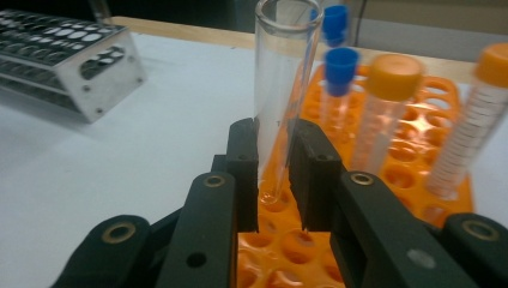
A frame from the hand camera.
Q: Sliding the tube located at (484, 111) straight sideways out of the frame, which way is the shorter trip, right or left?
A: Right
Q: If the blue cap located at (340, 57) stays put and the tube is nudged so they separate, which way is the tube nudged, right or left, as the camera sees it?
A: Right
